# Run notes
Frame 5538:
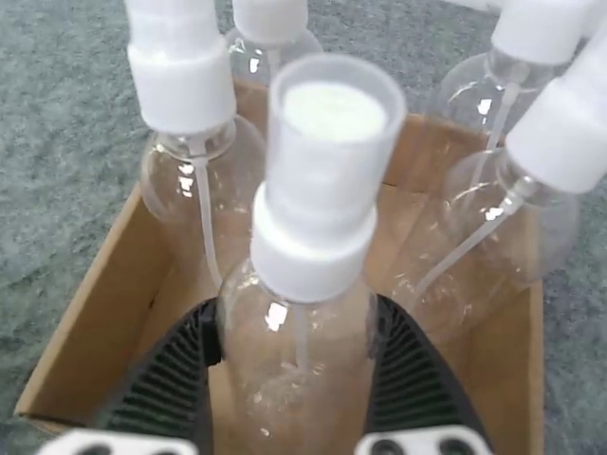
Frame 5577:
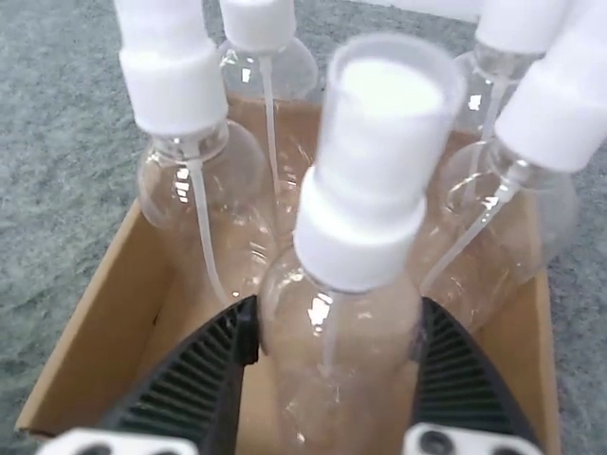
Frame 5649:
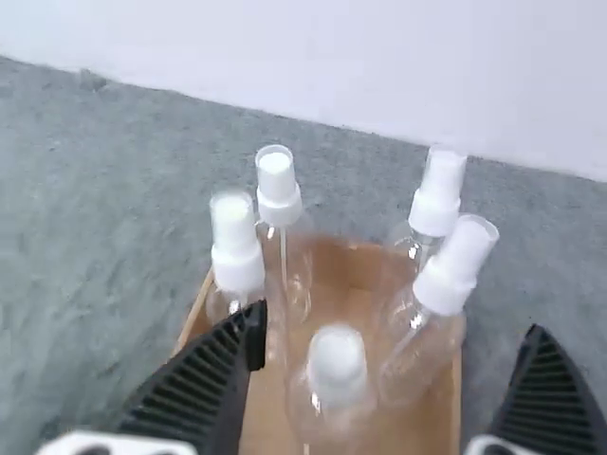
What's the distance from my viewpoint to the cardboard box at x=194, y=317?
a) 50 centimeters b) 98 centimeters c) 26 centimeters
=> c)
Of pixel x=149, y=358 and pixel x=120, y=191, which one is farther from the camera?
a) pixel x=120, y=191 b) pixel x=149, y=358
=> a)
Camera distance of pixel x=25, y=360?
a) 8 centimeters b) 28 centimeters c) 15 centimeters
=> b)
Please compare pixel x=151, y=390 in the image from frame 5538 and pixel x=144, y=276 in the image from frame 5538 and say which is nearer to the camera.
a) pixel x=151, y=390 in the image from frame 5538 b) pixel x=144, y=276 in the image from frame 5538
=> a)
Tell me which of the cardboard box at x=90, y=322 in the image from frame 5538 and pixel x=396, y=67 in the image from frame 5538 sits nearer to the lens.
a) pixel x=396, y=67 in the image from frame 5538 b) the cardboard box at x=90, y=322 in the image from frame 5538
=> b)
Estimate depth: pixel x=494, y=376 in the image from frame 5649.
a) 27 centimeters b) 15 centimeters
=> a)
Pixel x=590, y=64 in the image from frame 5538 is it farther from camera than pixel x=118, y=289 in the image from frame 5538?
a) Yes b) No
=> b)
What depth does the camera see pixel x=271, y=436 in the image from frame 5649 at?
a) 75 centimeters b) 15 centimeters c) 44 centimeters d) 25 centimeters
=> d)
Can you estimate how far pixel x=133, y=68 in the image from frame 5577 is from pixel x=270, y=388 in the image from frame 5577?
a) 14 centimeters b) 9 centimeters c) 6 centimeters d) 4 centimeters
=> a)
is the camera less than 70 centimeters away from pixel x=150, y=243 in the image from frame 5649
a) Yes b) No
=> a)
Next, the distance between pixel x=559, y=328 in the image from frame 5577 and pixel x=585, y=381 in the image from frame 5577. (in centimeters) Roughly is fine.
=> 2 centimeters
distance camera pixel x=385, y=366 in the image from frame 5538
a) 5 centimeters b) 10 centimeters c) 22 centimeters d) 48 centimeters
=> b)
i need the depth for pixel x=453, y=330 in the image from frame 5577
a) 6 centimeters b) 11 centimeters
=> b)
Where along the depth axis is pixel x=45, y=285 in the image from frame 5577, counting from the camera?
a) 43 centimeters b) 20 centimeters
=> b)
